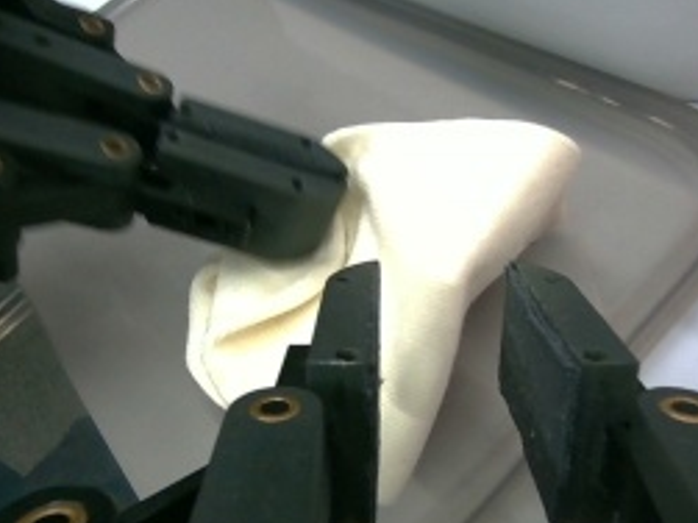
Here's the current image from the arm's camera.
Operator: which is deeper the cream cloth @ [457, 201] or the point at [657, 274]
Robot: the point at [657, 274]
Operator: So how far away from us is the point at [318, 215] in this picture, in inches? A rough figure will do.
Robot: 5 in
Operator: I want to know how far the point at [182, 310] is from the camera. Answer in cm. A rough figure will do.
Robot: 19 cm
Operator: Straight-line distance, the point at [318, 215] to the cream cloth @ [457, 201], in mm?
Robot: 30 mm
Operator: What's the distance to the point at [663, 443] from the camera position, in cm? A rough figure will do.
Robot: 6 cm
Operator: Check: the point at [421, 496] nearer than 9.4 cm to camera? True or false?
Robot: false
